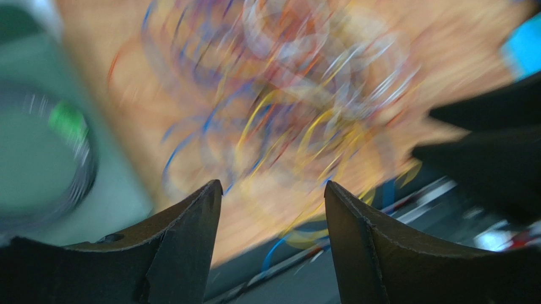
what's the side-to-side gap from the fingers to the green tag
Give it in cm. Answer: left 18.5
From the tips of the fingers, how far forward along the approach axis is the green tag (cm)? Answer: 9.6
